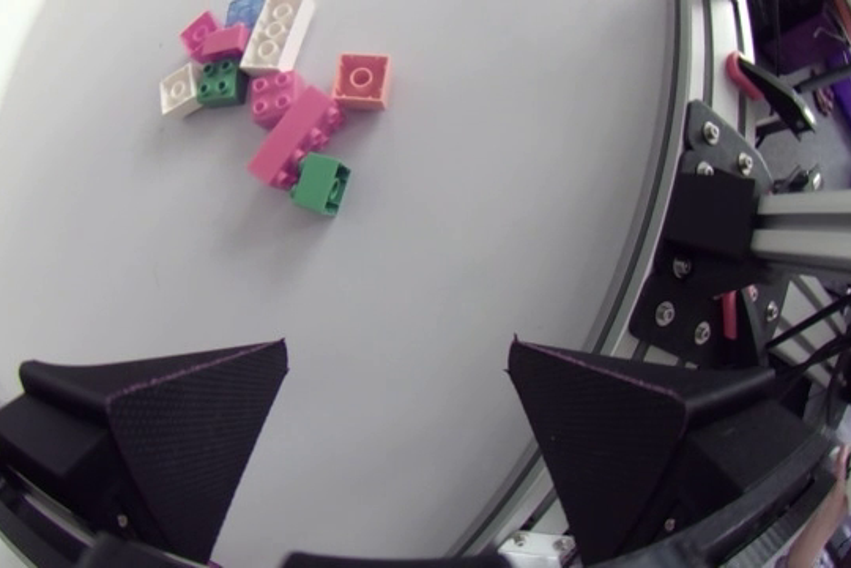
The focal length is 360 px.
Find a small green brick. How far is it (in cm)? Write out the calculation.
Position in the image: (319, 191)
Edges: (311, 208), (329, 156)
Size in pixels = sqrt((329 - 311)**2 + (208 - 156)**2) = 55 px
True size ~ 3.1 cm
Distance = focal length * true size / size in pixels = 360 * 3.1 / 55 = 20.3 cm
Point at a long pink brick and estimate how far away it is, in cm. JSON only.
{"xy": [311, 120], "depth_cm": 19.2}
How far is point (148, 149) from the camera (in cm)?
23.6
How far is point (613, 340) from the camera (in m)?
0.177
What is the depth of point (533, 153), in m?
0.208
